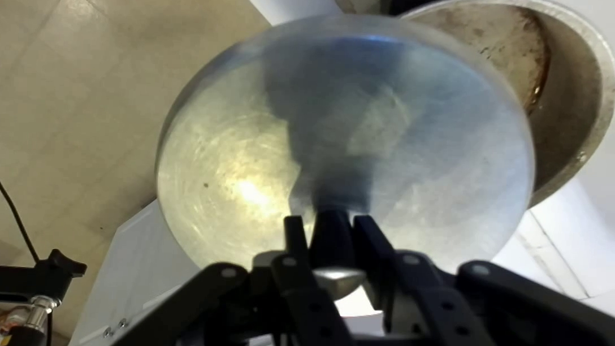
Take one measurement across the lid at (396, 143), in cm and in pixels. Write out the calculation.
True size ≈ 13.4 cm
Opposite edges: (160, 138), (533, 146)
Size in the image = √((533 − 160)² + (146 − 138)²) = 373 px
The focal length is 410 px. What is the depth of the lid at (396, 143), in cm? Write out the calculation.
Distance = focal length × true size ÷ size in the image = 410 × 13.4 ÷ 373 = 14.7 cm
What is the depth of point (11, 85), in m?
1.340
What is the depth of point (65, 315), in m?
2.361
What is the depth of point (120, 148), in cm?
148.2
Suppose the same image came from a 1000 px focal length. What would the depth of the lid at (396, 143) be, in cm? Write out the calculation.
Distance = focal length × true size ÷ size in the image = 1000 × 13.4 ÷ 373 = 35.9 cm
